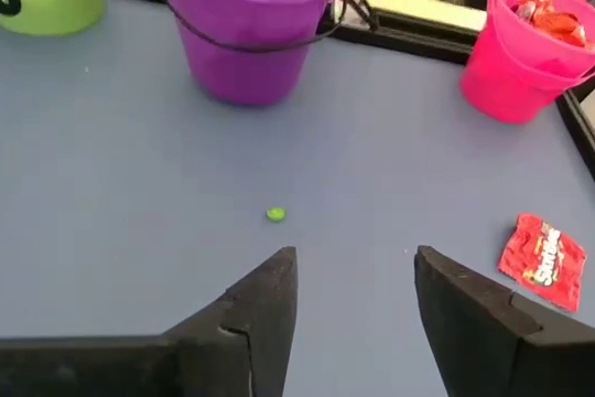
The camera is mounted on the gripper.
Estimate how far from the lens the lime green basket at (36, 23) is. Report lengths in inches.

The camera is 14 in from the lime green basket at (36, 23).

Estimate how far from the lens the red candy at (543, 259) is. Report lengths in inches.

The camera is 13 in from the red candy at (543, 259).

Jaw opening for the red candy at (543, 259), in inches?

Best guess: 3 in.

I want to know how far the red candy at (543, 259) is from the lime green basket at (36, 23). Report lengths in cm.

55 cm or so.

